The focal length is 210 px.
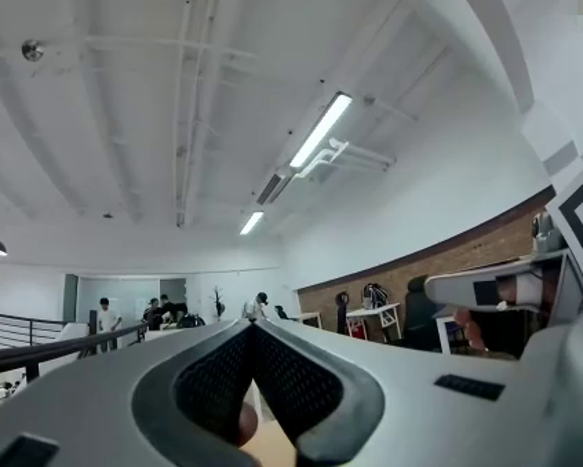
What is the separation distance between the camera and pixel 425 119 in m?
2.287

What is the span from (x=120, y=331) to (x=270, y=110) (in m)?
2.966

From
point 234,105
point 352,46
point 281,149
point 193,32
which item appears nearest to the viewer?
point 193,32

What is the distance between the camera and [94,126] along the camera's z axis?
1.505m

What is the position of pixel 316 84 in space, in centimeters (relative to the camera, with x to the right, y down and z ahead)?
(33.2, -164.6, 200.4)

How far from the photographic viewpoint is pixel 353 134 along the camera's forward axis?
2.573m

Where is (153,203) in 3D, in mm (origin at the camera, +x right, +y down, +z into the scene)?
(-2722, -586, 3503)

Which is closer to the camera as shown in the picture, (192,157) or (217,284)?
(192,157)

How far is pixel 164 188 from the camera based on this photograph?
124.71 inches

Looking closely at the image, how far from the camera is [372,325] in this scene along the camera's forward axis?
3.171 m

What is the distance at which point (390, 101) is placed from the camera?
2.209 metres

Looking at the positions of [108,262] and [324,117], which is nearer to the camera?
[324,117]

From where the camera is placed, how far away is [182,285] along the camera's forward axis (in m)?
4.536

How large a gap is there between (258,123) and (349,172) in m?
1.751

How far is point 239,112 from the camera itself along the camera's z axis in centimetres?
213.4

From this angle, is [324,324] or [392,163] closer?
[392,163]

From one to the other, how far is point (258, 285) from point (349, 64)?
4527 mm

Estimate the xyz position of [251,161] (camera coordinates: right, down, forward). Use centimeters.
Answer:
(-59.9, -111.0, 302.3)

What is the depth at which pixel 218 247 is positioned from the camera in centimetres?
472.0

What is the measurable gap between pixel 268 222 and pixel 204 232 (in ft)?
5.087

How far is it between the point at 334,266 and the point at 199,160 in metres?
2.927

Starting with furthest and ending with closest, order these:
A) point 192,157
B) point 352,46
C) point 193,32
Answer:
point 192,157 > point 352,46 > point 193,32

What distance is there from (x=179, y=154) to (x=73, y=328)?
3.628 m
